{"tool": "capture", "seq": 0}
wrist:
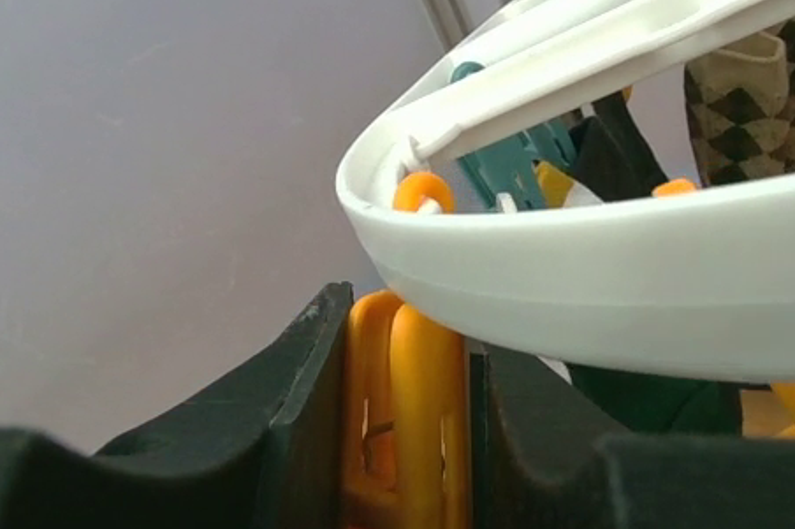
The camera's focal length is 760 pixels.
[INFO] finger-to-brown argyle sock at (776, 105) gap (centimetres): 29.8
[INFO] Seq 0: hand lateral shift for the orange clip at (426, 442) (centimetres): 0.4 right
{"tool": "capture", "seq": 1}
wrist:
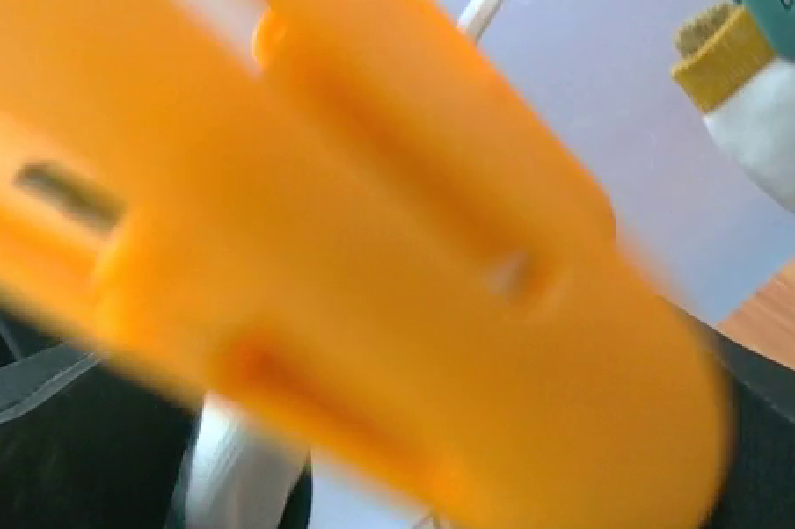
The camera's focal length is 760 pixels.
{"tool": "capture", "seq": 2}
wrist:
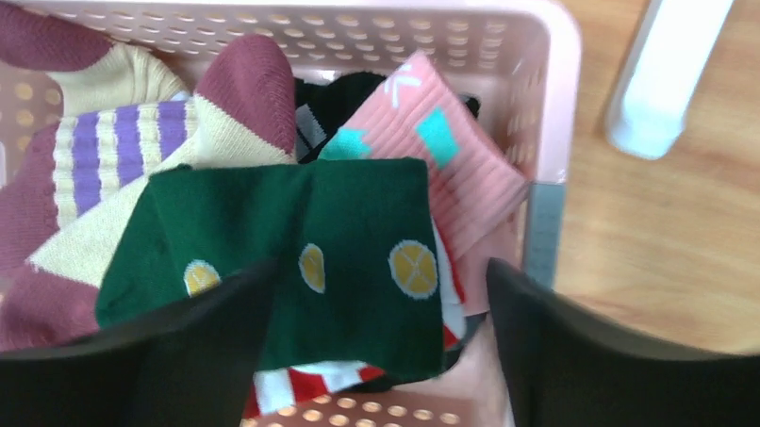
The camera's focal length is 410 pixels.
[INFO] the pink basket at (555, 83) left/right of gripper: right
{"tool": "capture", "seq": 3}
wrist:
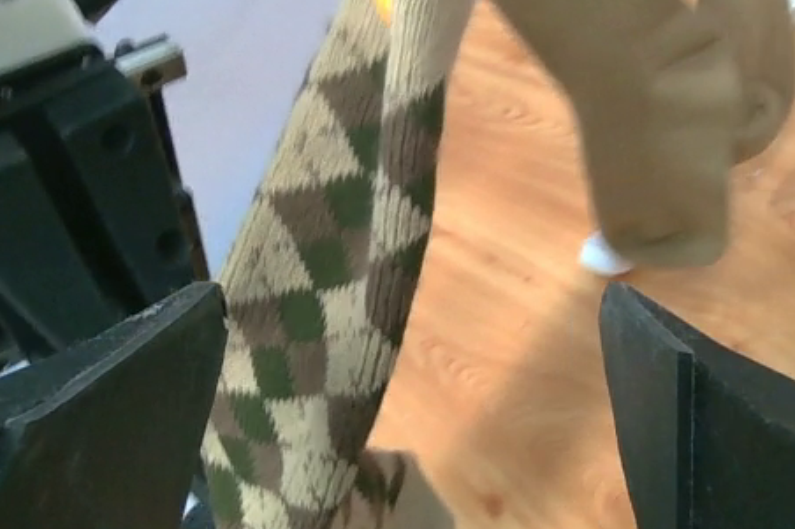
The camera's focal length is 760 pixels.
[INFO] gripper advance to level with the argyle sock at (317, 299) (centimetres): 1.0
